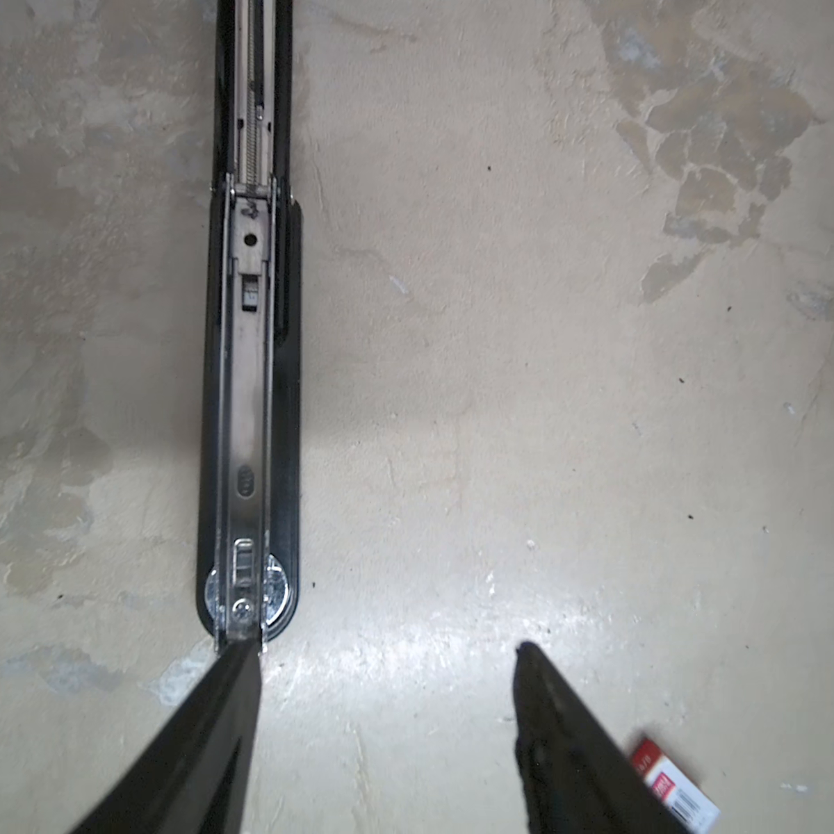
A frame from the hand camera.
Input: From the fingertips, how would one move along the gripper's axes to arrive at the stapler located at (250, 434)? [centimetres]
Output: 3.9 cm left, 1.4 cm up and 6.7 cm forward
